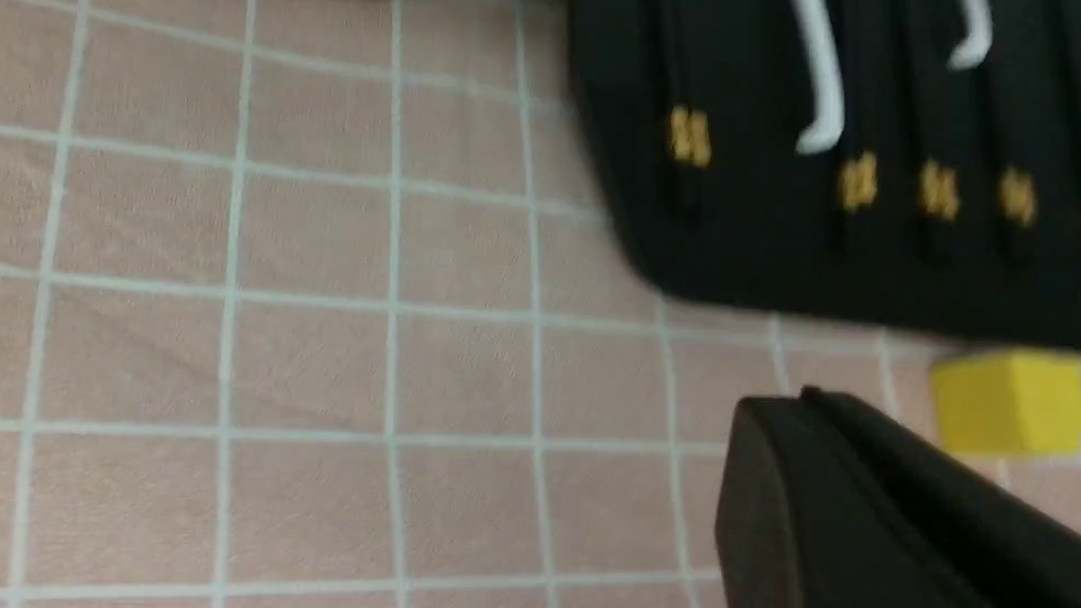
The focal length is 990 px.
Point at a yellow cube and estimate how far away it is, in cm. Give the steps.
Location: (1011, 403)
Edges: (1007, 350), (1013, 458)
Apparent span = sqrt((1013 - 1007)^2 + (458 - 350)^2) = 108 px
Actual span: about 3.6 cm
Depth = focal length * actual span / apparent span = 990 * 3.6 / 108 = 33.0 cm
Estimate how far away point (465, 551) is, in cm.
27.5
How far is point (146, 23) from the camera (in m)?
0.283
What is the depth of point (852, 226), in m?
0.339
